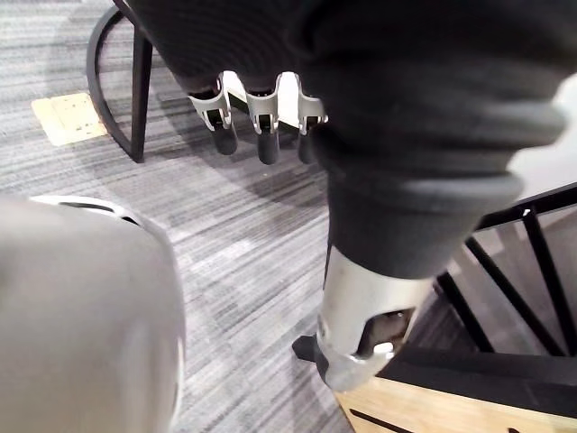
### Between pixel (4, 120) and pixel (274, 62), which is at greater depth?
I'd go with pixel (4, 120).

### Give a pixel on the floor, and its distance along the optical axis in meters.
(225, 235), 0.664 meters

